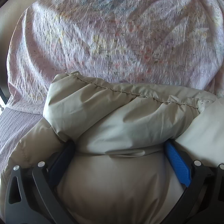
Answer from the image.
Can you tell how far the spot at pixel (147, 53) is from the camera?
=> 4.5 inches from the camera.
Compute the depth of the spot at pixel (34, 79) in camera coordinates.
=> Approximately 6.9 inches.
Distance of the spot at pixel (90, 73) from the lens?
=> It's 5.8 inches away.
